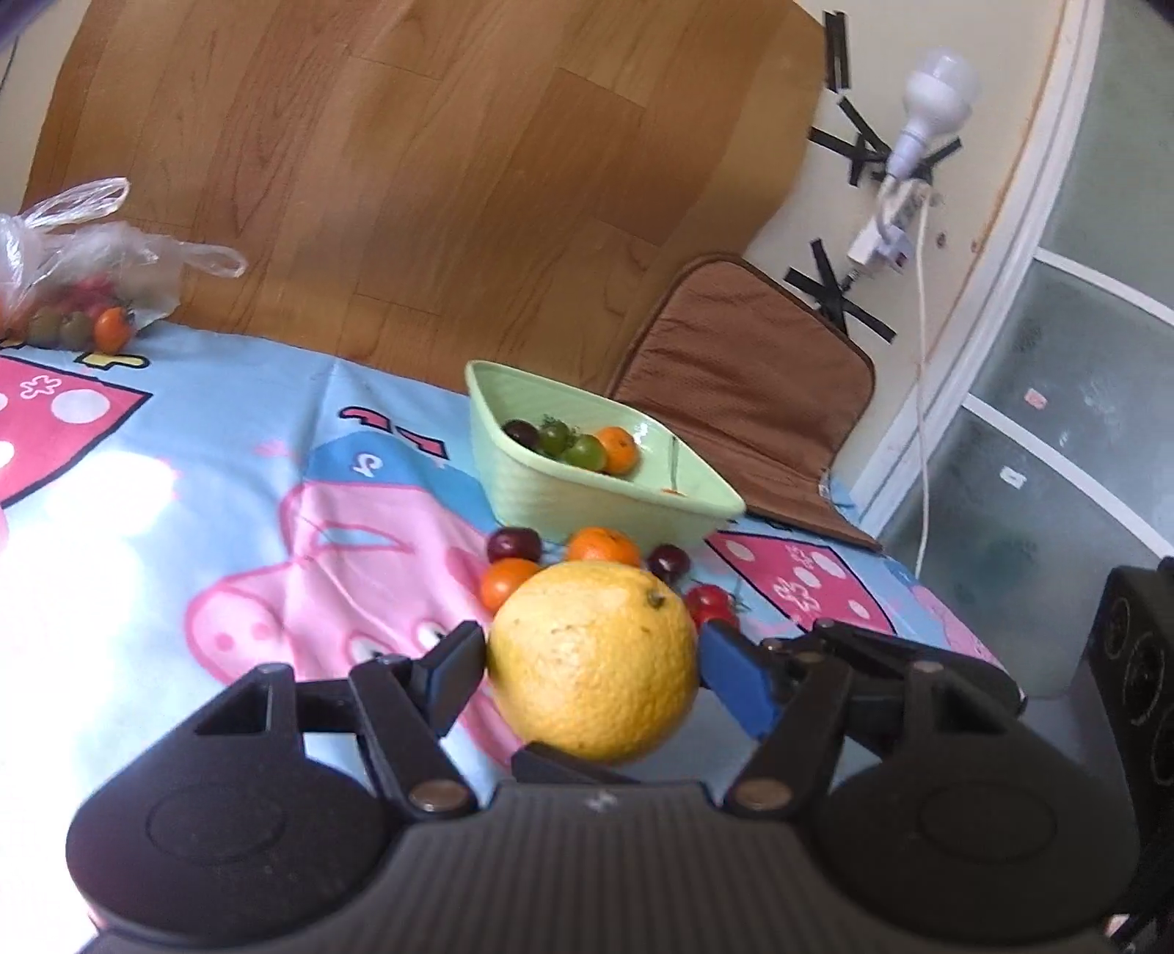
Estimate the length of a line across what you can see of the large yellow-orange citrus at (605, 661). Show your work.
True size ≈ 5.4 cm
Endpoints: (488, 661), (695, 661)
Apparent size = 695 − 488 = 207 px
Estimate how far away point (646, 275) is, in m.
0.53
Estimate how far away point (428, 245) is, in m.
0.44
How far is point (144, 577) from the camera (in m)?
0.15
